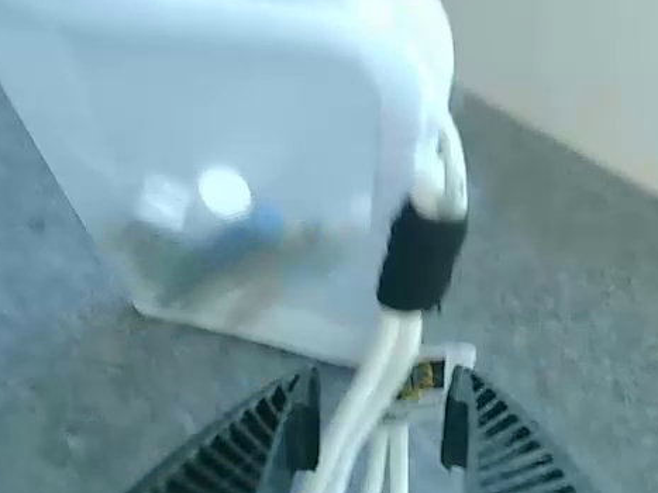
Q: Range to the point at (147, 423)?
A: The point at (147, 423) lies at roughly 0.255 m from the camera.
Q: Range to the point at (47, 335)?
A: The point at (47, 335) lies at roughly 0.286 m from the camera.
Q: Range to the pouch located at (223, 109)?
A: The pouch located at (223, 109) lies at roughly 0.162 m from the camera.
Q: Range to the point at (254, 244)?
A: The point at (254, 244) lies at roughly 0.218 m from the camera.
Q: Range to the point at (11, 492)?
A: The point at (11, 492) lies at roughly 0.230 m from the camera.
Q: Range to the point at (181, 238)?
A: The point at (181, 238) lies at roughly 0.226 m from the camera.
